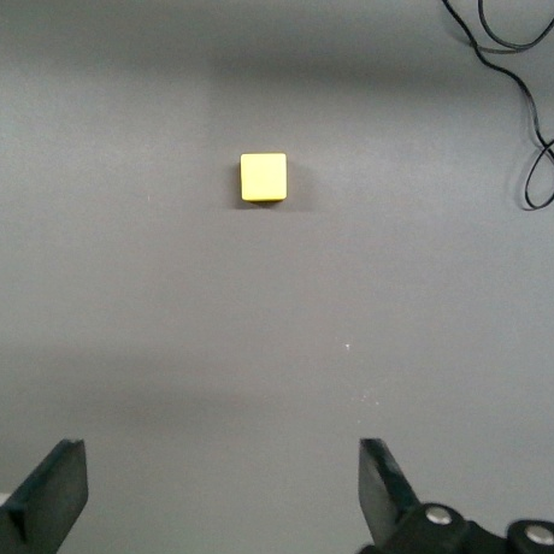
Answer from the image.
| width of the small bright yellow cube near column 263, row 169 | 1.9 inches |
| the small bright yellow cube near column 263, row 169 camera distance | 20.3 inches |
